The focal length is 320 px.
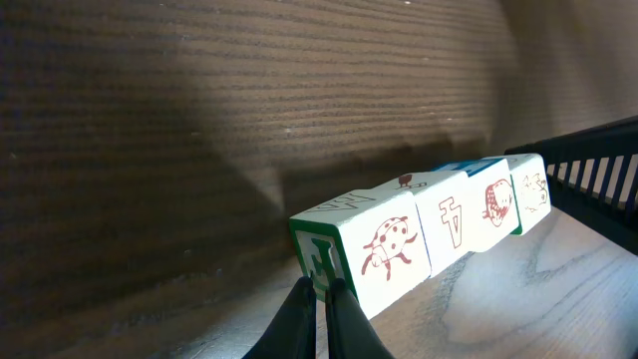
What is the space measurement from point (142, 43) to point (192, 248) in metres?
0.058

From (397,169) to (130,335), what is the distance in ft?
0.356

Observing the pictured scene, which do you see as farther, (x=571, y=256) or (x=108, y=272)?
(x=571, y=256)

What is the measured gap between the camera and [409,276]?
0.098 m

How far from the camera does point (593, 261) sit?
0.846 ft

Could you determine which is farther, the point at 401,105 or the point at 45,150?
the point at 401,105

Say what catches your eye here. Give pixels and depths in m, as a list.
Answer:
- ladybird block (387,253): 0.094 m

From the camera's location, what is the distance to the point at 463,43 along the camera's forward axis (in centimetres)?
16.9

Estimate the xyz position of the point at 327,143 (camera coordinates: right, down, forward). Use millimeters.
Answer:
(2, -14, 119)

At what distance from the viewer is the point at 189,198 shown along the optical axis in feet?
0.303

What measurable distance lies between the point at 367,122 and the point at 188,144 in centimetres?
6.9

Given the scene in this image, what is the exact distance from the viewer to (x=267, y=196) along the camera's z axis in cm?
10.6

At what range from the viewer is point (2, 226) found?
7.1 centimetres

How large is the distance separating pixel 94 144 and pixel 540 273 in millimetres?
246

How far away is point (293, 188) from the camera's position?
111 mm

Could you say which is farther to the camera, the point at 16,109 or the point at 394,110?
the point at 394,110

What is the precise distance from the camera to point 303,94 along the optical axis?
0.374 feet

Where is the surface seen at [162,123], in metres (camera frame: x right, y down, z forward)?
(-0.044, -0.016, 0.089)
